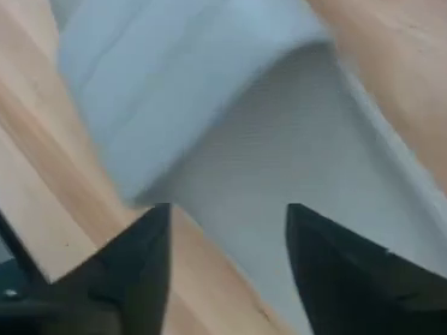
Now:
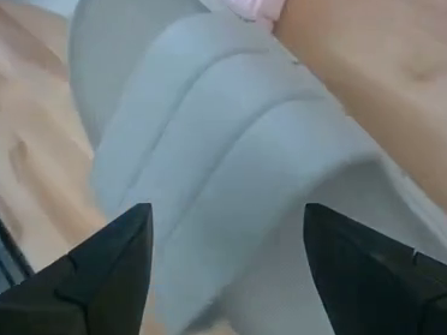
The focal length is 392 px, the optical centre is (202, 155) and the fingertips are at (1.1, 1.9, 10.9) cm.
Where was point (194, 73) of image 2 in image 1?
out of view
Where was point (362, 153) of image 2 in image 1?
[314, 34]
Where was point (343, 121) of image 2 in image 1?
[300, 4]
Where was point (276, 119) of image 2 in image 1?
out of view
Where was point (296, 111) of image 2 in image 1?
out of view
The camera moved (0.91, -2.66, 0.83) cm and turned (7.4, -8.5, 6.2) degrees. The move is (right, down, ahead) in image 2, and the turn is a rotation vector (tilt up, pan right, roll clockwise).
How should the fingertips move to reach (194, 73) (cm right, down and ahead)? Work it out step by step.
Match in image 1: out of view, so can't triangulate
Depth by eye ≈ 12.9 cm
Right of the camera = (x − centre x) × depth / focal length = (194 − 202) × 12.9 / 392 = -0.3 cm
Down from the camera = (y − centre y) × depth / focal length = (73 − 155) × 12.9 / 392 = -2.7 cm
Offset = (right, down, depth) − fingertips = (-0.3, -2.7, 12.9) − (1.1, 1.9, 10.9) = (-1.4, -4.6, 2.0) cm
If I closed now, would that point be between the fingertips? no
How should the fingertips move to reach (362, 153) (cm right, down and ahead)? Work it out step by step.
Match in image 1: (314, 34)
Lens distortion: small
With the camera's turn undone = (314, 34) rotated by (-7.4, 8.5, -6.2) degrees = (363, 68)
Disparity in y = 68 − 153 = -85 px
Pixels from centre = 68 − 155 = -87 px
Depth = (focal length × move down − pixels from centre × move ahead) / disparity = (392 × (-2.66) − (-87) × 0.83) / (-85) = (-1042.72 − (-72.21)) / (-85) = -970.51 / (-85) = 11.4 cm
Right of the camera = (x − centre x) × depth / focal length = (362 − 202) × 11.4 / 392 = 4.7 cm
Down from the camera = (y − centre y) × depth / focal length = (153 − 155) × 11.4 / 392 = -0.1 cm
Offset = (right, down, depth) − fingertips = (4.7, -0.1, 11.4) − (1.1, 1.9, 10.9) = (3.6, -2.0, 0.5) cm
If I closed now, would that point be between the fingertips? maybe
